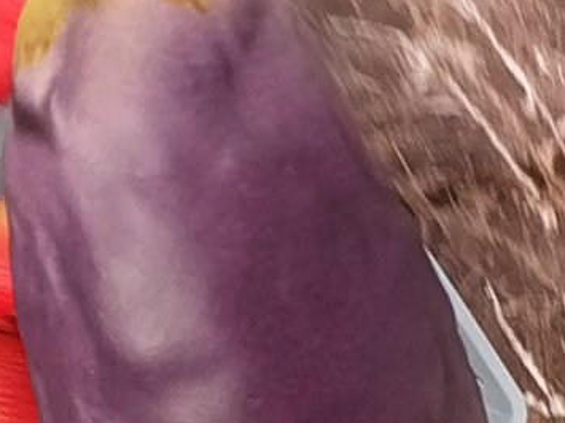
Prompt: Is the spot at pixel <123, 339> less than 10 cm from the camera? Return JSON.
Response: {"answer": true}

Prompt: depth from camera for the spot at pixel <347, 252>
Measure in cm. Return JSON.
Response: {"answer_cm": 6.3}

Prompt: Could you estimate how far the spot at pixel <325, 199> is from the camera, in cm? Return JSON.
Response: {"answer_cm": 6.3}

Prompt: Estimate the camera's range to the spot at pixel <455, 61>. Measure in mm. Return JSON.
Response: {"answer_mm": 276}

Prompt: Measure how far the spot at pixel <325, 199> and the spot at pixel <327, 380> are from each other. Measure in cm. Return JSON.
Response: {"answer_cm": 2.1}

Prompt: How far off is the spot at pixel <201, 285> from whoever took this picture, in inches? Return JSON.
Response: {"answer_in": 2.2}

